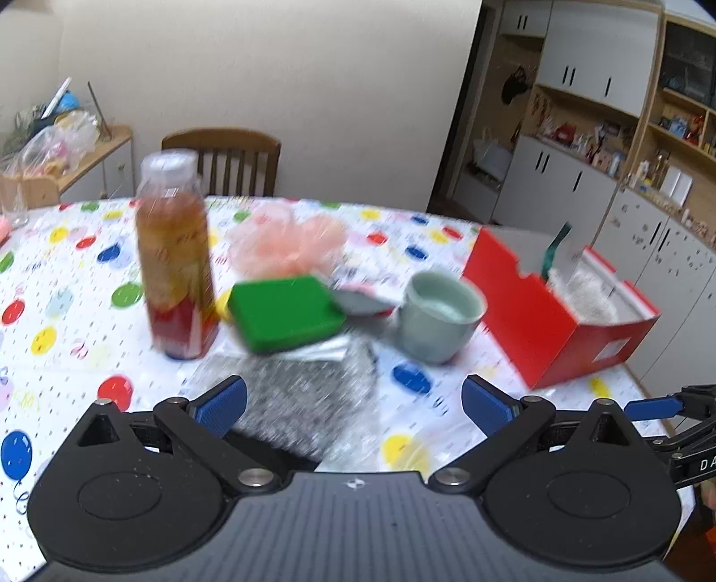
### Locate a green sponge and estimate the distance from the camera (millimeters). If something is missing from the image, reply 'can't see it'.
286,313, 310 mm

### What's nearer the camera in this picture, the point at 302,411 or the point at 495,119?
the point at 302,411

